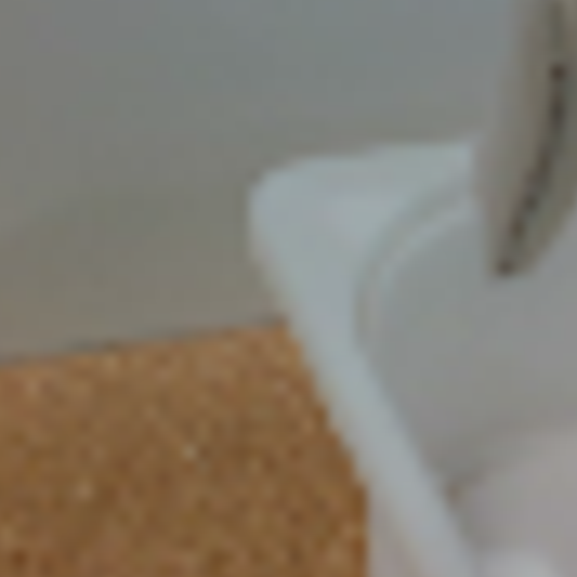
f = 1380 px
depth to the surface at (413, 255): 36.9 cm
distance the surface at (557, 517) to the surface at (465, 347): 5.7 cm
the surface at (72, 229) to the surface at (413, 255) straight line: 12.5 cm
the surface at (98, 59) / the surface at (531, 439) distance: 17.6 cm
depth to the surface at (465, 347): 39.9 cm
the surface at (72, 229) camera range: 44.1 cm
